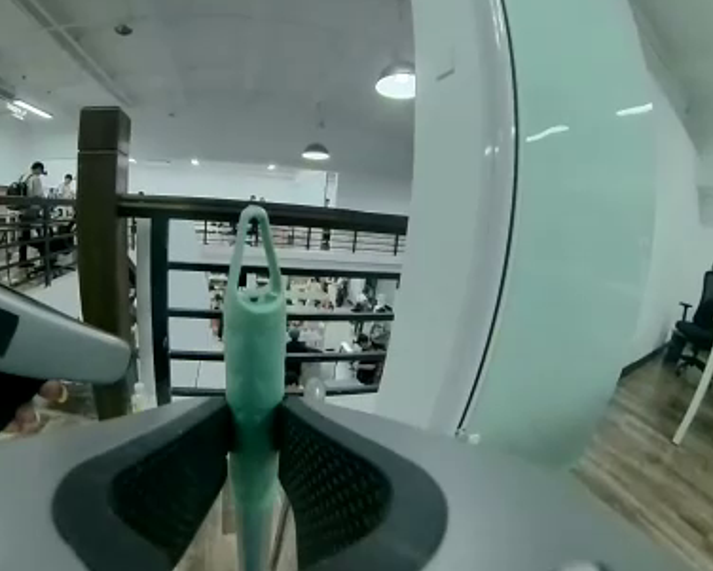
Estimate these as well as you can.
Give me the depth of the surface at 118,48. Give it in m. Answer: 2.23 m.
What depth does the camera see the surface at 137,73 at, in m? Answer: 2.86 m.
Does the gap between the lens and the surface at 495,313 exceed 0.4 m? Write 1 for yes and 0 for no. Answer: 1
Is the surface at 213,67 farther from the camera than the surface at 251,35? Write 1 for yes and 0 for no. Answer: 1
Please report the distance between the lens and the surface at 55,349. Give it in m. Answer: 0.08 m.
